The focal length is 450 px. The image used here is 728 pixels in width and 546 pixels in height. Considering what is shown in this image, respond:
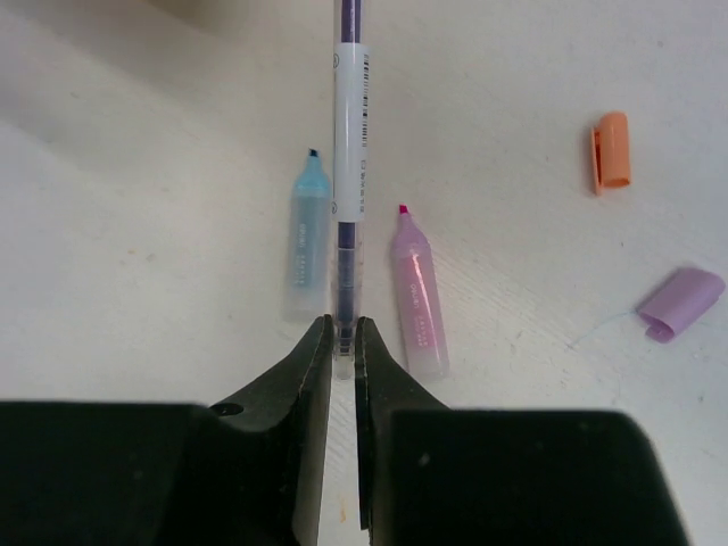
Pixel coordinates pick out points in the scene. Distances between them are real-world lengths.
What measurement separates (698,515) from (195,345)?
30.9 cm

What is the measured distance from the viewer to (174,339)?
0.926 ft

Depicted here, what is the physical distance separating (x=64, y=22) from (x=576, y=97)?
34.5 cm

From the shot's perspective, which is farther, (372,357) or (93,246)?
(93,246)

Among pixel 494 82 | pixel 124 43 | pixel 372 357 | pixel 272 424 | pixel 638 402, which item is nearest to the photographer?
pixel 272 424

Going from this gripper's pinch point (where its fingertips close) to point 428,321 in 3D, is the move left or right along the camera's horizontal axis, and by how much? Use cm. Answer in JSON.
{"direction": "right", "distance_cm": 4.3}

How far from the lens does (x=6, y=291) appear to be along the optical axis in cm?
29.5

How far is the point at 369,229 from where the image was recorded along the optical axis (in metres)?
0.276

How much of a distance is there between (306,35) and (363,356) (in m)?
0.256

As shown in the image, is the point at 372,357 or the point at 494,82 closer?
the point at 372,357

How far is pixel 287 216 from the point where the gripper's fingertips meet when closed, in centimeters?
14.9

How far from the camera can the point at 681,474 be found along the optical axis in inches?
9.80

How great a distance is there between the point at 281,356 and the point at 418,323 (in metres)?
0.087

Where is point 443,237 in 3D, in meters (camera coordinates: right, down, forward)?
(0.048, -0.026, 0.271)

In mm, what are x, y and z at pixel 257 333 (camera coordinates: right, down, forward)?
(-66, 34, 278)

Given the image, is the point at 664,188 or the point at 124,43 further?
the point at 124,43

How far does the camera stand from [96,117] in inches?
11.72

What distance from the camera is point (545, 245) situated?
26.6cm

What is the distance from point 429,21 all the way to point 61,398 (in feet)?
1.115

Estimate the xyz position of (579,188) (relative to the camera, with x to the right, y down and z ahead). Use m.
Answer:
(0.129, -0.055, 0.266)

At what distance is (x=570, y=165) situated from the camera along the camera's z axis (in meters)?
0.267

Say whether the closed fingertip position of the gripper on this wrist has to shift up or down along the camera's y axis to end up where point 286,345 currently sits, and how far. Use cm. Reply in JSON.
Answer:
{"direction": "down", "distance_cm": 2.4}

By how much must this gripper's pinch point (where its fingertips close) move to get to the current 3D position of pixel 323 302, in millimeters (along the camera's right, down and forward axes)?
(-18, -3, 122)

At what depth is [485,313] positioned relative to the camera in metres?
0.266

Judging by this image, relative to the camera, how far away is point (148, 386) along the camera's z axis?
0.925 ft

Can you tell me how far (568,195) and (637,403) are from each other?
0.128 meters

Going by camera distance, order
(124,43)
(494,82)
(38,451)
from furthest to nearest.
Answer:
1. (124,43)
2. (494,82)
3. (38,451)
